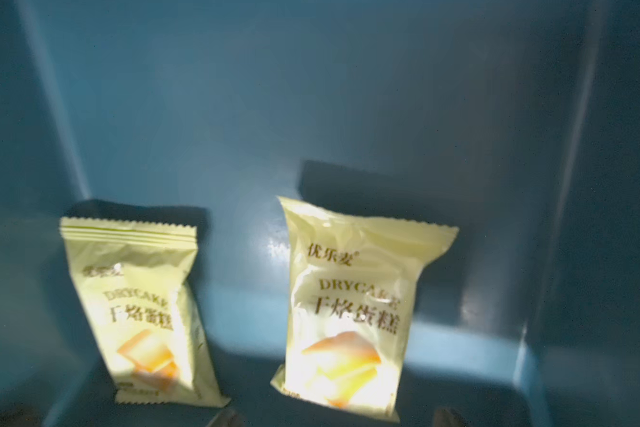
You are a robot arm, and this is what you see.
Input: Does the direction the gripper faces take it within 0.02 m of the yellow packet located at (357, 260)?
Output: no
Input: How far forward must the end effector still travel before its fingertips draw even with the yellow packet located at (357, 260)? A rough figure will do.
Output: 3 cm
